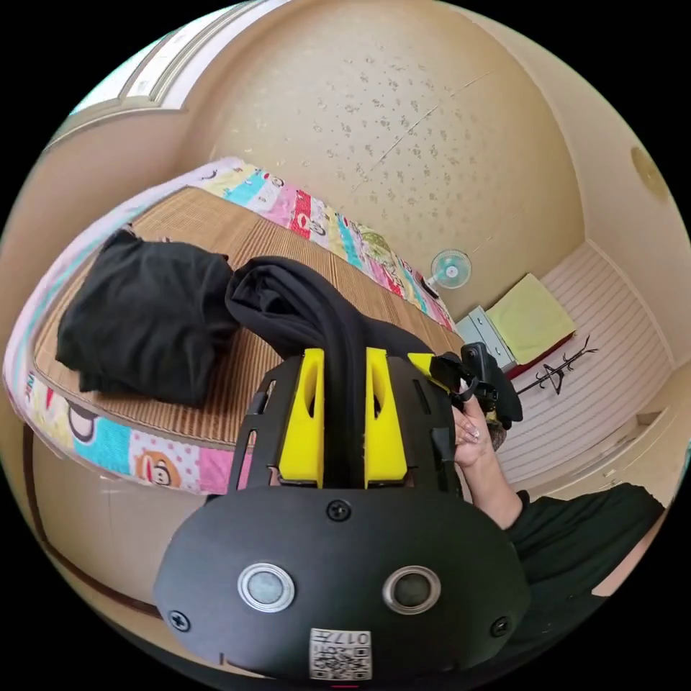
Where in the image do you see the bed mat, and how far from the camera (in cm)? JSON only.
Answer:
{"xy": [245, 374], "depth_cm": 39.8}

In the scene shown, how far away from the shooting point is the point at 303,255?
2.590 ft

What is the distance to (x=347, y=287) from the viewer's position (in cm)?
86.3

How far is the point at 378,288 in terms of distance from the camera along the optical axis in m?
1.099

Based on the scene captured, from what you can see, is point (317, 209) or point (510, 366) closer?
point (317, 209)

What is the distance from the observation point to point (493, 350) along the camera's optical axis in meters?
2.191

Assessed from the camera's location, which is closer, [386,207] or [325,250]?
[325,250]

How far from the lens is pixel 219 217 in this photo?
57.2 centimetres

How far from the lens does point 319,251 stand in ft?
2.923

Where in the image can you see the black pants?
(303, 310)

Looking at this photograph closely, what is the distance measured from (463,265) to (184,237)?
205.1 cm

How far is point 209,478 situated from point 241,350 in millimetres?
270

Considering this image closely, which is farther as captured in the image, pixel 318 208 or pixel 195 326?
pixel 318 208

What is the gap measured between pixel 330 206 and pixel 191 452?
1.810 meters

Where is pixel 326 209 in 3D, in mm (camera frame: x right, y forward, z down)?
(-170, 1338, -1112)

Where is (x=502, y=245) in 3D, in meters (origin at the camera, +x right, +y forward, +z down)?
(1.829, 1.784, -1.275)

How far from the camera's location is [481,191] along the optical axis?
4.343ft

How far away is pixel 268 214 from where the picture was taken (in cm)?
80.2

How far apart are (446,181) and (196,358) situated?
7.059ft
